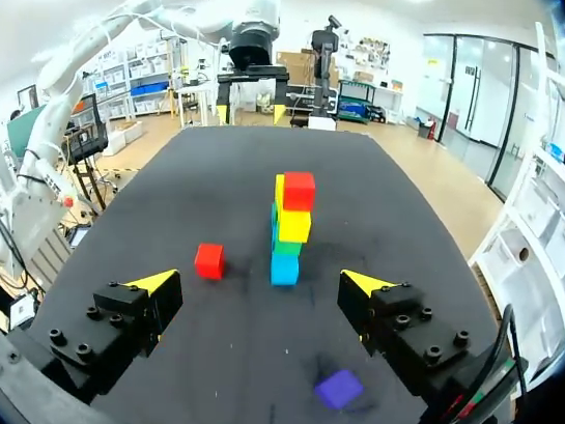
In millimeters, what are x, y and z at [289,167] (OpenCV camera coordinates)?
(17, -102, 494)

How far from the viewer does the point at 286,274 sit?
0.806 ft

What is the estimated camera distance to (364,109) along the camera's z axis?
12.602 feet

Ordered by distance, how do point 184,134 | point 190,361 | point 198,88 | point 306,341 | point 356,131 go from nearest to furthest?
point 190,361 → point 306,341 → point 184,134 → point 198,88 → point 356,131

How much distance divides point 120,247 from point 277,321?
0.840 feet

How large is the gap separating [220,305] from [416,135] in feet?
15.675

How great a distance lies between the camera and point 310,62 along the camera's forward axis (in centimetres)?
319.2

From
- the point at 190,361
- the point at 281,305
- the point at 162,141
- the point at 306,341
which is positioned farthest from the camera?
the point at 162,141

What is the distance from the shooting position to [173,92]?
128.88 inches

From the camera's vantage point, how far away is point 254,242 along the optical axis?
12.28 inches

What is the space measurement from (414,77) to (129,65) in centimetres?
629.6

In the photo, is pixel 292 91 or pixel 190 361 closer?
pixel 190 361

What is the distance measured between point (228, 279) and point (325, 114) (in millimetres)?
2655

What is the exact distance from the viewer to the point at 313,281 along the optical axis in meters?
0.265

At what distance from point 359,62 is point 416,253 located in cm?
472.7

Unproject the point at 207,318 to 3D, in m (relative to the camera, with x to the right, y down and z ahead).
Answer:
(-0.080, 0.120, 0.213)

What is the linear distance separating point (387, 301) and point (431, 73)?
5577 millimetres

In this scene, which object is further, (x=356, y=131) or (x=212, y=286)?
(x=356, y=131)

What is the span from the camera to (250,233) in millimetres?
324

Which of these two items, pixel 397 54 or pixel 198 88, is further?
pixel 397 54

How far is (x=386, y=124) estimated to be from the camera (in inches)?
156.19

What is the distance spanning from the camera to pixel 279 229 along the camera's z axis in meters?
0.231

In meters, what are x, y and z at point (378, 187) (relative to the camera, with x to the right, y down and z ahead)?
(0.215, -0.052, 0.452)
